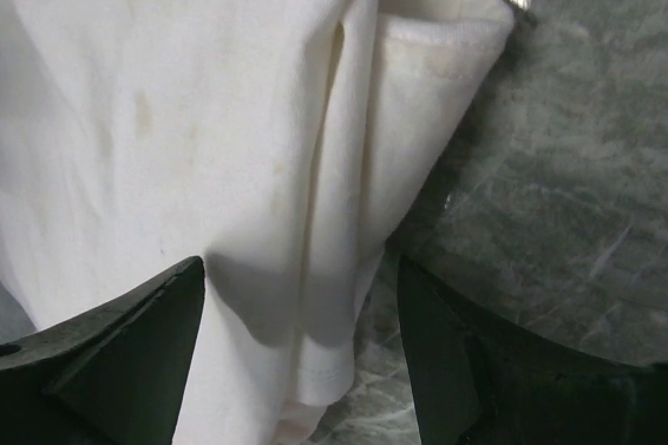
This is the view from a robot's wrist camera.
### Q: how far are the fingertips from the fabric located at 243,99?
Approx. 2.2 in.

